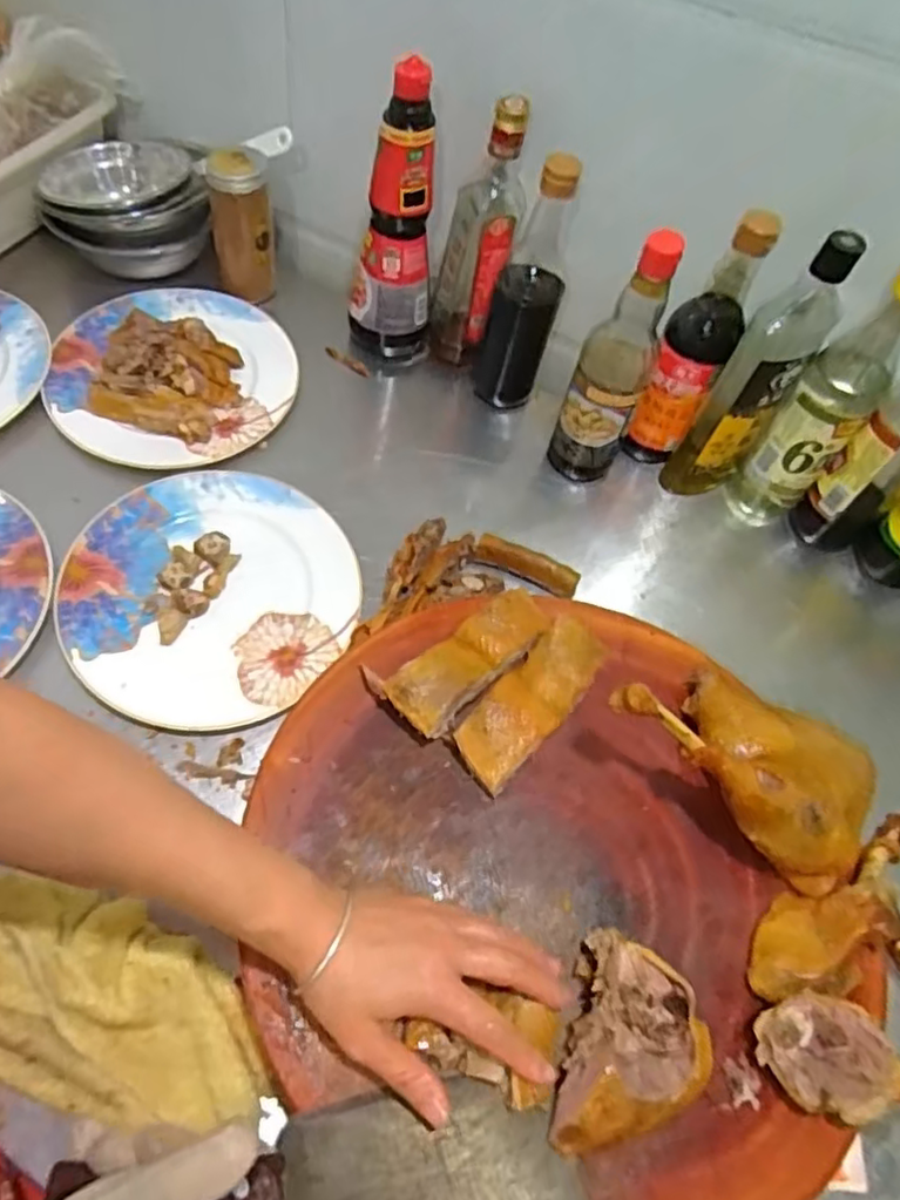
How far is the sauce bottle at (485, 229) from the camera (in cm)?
70.0
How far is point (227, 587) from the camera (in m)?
0.631
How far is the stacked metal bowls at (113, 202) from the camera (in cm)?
83.4
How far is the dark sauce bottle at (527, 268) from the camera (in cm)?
69.8
